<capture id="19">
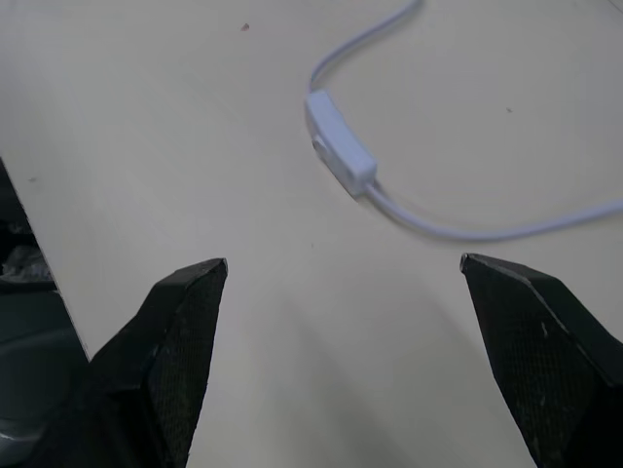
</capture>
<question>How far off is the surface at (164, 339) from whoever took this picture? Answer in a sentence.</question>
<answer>The camera sees the surface at (164, 339) at a depth of 6.3 centimetres.</answer>
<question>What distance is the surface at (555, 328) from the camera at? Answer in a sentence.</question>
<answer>The camera sees the surface at (555, 328) at a depth of 6.5 centimetres.</answer>
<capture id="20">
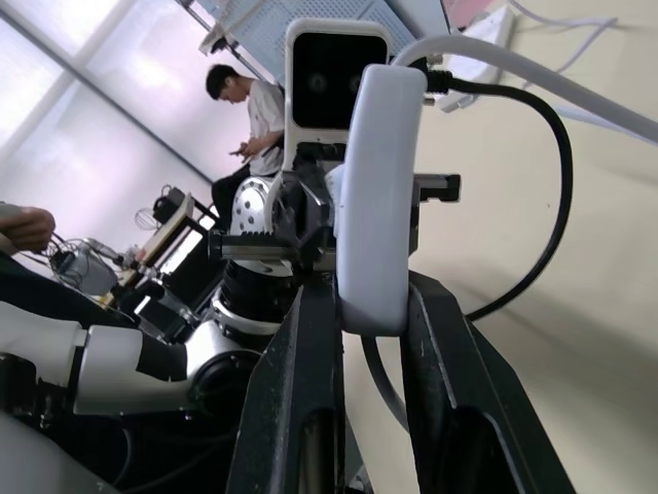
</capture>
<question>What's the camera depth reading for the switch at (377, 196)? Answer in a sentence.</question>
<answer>Along the camera's viewing axis, the switch at (377, 196) is 8.0 centimetres out.</answer>
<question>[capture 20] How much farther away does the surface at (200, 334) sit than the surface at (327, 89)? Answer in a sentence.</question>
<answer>Taking the surface at (327, 89) as the reference, the surface at (200, 334) is farther away by 14.8 centimetres.</answer>
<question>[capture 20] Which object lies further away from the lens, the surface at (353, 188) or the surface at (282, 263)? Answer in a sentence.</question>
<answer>For the surface at (353, 188) versus the surface at (282, 263), the deeper object is the surface at (282, 263).</answer>
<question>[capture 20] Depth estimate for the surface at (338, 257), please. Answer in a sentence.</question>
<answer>From the lens, the surface at (338, 257) is about 8.2 centimetres away.</answer>
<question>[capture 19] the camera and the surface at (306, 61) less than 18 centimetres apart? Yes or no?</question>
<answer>No.</answer>
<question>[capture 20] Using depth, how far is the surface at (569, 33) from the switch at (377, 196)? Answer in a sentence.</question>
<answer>The distance of the surface at (569, 33) from the switch at (377, 196) is about 51.7 centimetres.</answer>
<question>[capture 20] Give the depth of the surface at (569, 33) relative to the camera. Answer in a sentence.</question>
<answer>From where the picture was taken, the surface at (569, 33) is about 45.5 centimetres away.</answer>
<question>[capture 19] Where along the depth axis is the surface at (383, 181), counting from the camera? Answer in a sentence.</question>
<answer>Measured from the camera, the surface at (383, 181) is 21.4 centimetres away.</answer>
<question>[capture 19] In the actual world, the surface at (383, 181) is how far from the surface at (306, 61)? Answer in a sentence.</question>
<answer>The surface at (383, 181) and the surface at (306, 61) sit about 9.5 centimetres from each other.</answer>
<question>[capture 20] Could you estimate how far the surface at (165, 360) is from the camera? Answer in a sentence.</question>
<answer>The estimated depth of the surface at (165, 360) from the camera is 32.3 centimetres.</answer>
